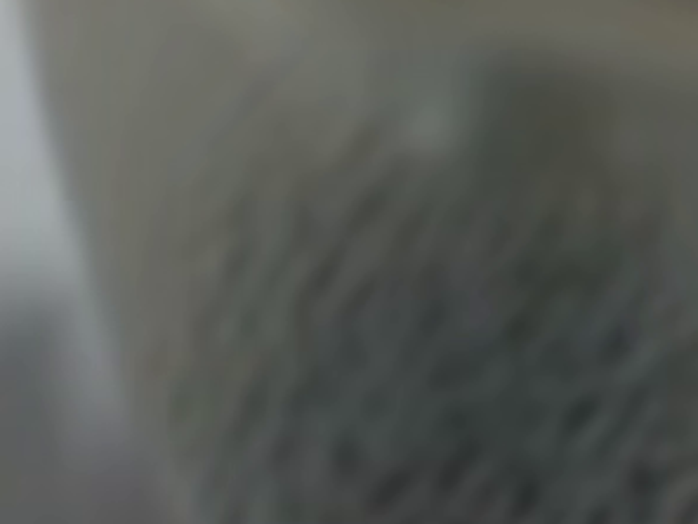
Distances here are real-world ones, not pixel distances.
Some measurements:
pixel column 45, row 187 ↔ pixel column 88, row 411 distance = 0.022 m
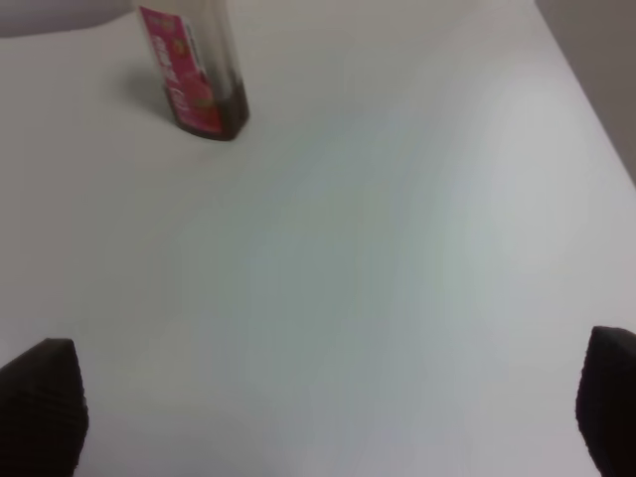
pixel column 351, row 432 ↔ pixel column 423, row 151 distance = 0.224 m
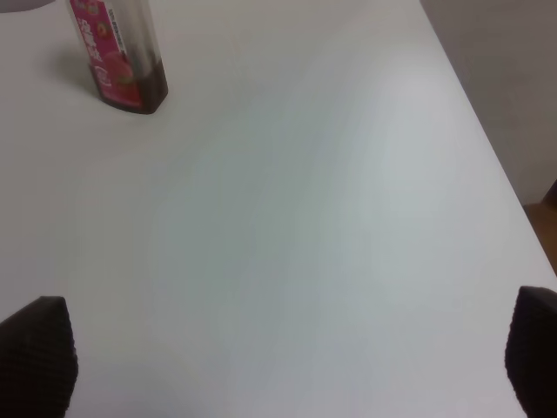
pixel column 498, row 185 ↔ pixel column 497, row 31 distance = 0.415 m
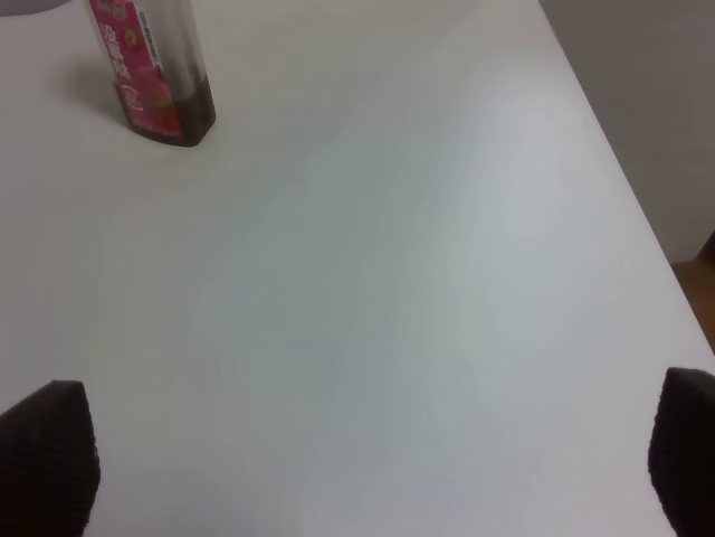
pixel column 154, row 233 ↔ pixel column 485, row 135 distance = 0.232 m
